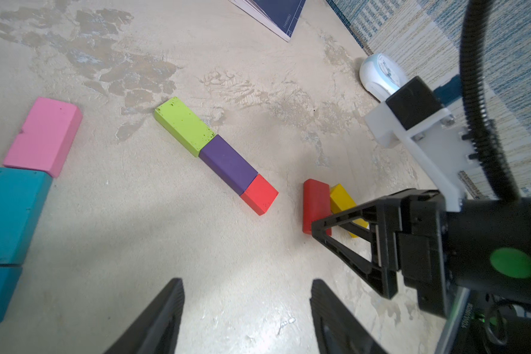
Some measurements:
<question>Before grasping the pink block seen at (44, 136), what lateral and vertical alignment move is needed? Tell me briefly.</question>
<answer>Slide 16.6 cm to the left and 4.1 cm up.</answer>
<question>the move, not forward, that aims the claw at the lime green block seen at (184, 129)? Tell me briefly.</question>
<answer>About 7.0 cm to the left and 3.2 cm up.</answer>
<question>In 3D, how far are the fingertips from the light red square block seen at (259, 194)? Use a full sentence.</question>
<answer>The light red square block seen at (259, 194) is 12.5 cm away.</answer>
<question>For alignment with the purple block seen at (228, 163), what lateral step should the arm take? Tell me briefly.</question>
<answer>2.4 cm to the left, approximately.</answer>
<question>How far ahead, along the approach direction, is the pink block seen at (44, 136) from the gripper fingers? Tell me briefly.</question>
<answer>About 9.5 cm, forward only.</answer>
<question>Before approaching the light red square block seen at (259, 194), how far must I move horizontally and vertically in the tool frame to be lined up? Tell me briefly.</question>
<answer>Go 0.9 cm to the right and 2.6 cm down.</answer>
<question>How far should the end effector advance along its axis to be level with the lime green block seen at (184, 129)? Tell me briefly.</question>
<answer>Still 14.9 cm.</answer>
